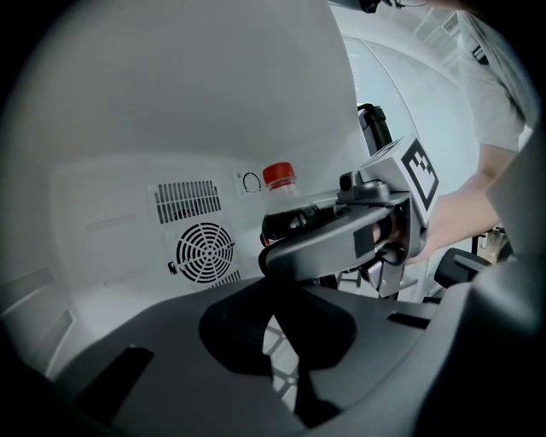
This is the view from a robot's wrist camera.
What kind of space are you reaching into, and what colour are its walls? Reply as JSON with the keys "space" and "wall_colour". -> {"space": "inside of what looks like a refrigerator", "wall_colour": "white"}
How far does the camera sit from the round fan grille at (206,253)? Give it in centimetres. Number only. -> 15.3
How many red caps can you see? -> Just one
Along the viewing direction, how far away is the slotted vent at (187,200)? Give it in centimetres. Number only. -> 14.7
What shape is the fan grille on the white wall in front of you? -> Round, like a circle
Is point (259,155) in front of point (163,249), as seen from the camera? (yes/no) -> no
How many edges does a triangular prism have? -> Nine edges
camera to point (281,203) distance pls
Give it in centimetres. Number only. -> 10.9
